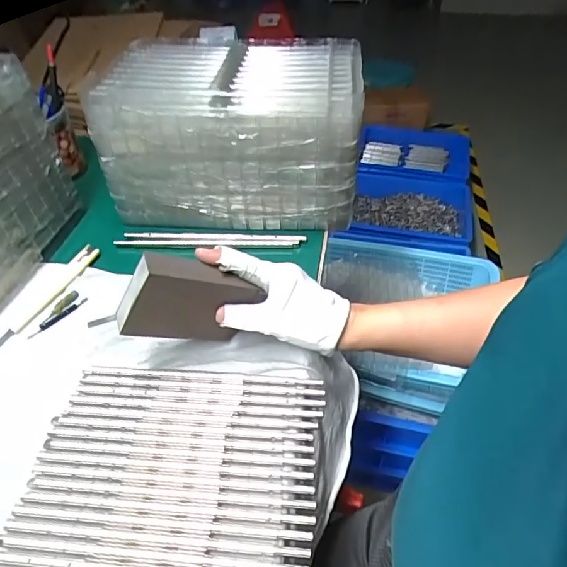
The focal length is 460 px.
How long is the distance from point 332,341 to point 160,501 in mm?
182

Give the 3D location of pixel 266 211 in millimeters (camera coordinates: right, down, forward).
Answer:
(-19, -80, 516)

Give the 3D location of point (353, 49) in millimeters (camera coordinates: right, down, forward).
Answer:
(80, -269, 528)

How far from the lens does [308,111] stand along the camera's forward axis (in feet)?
1.442

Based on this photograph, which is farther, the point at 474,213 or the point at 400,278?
the point at 474,213

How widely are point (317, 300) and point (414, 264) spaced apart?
0.548m

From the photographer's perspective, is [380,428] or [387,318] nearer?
[387,318]

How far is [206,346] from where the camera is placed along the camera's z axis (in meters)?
0.426

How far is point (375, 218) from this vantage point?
4.738ft

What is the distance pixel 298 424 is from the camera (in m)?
0.367

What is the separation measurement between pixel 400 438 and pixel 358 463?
0.449ft

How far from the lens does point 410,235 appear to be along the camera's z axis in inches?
52.09

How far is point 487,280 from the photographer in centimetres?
83.9

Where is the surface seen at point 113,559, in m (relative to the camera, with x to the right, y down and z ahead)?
(-0.113, 0.183, 0.304)

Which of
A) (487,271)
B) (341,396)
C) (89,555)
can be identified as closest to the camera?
(89,555)

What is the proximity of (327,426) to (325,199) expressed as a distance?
9.32 inches

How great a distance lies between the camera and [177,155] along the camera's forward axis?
469 millimetres

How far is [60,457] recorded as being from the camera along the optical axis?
0.355m

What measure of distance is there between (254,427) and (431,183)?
4.433 feet

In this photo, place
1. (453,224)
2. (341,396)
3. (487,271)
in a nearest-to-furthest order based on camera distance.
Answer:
(341,396) → (487,271) → (453,224)

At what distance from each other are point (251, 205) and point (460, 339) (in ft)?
0.845

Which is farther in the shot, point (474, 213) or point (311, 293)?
point (474, 213)

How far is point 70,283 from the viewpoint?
1.584 ft
